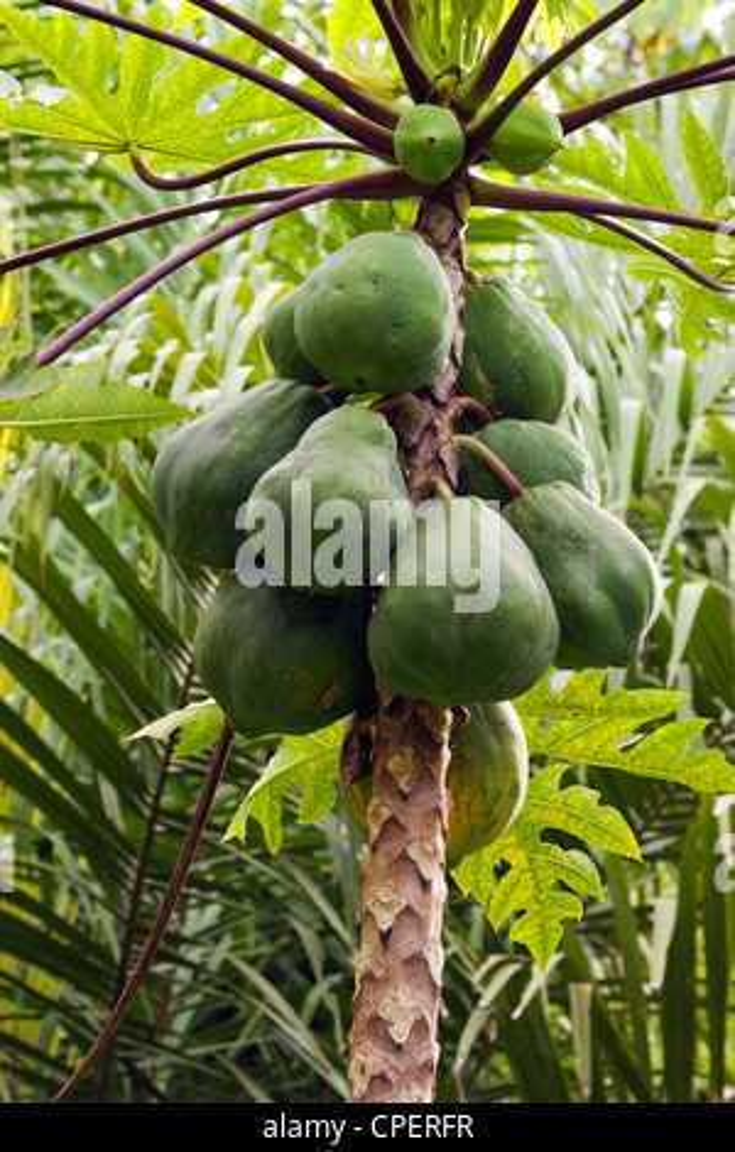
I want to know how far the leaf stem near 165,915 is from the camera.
182.4 centimeters.
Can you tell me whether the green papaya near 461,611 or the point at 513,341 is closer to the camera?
The green papaya near 461,611.
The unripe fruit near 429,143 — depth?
170.1 centimeters.
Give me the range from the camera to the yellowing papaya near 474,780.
173.5 centimeters.
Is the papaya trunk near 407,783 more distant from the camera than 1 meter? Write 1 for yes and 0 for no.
1
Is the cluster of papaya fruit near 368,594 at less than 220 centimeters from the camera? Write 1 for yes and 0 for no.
1
